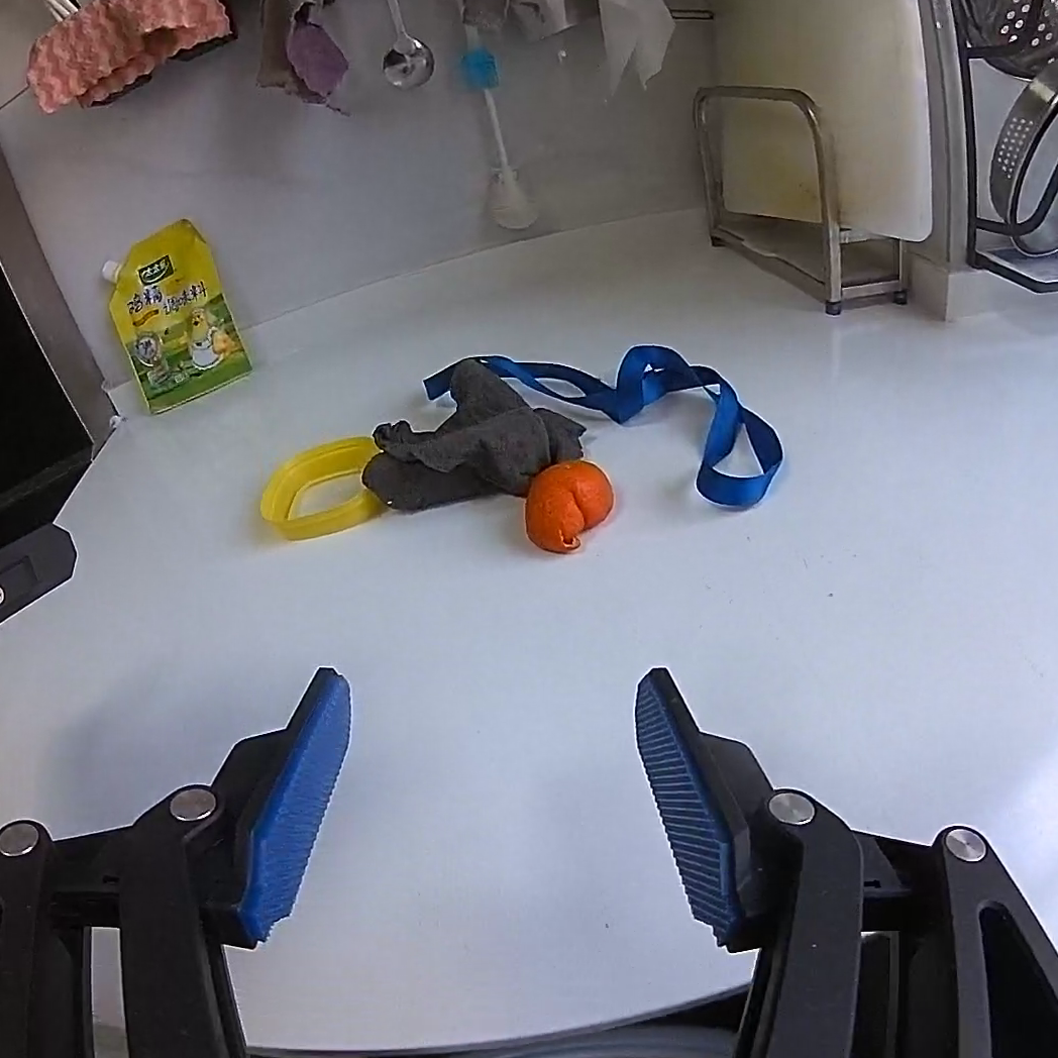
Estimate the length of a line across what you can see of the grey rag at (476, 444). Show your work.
True size ≈ 8.5 cm
Opposite edges: (399, 510), (527, 402)
Size in pixels = √((527 - 399)² + (510 - 402)²) = 167 px
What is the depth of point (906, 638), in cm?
19.1
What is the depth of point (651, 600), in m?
0.239
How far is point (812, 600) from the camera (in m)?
0.217
